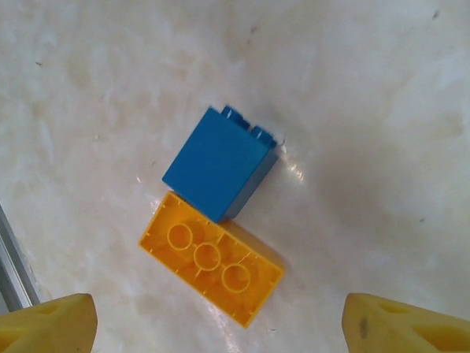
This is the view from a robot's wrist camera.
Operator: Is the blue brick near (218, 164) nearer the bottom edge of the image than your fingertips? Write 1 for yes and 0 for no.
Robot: 0
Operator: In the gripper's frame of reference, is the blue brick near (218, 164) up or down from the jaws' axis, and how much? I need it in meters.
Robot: up by 0.027 m
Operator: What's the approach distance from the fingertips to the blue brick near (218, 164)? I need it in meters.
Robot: 0.052 m
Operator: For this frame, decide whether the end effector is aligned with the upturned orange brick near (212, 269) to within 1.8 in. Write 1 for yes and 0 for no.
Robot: 1
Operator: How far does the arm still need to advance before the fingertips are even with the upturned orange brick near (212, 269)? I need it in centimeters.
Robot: 4.2 cm
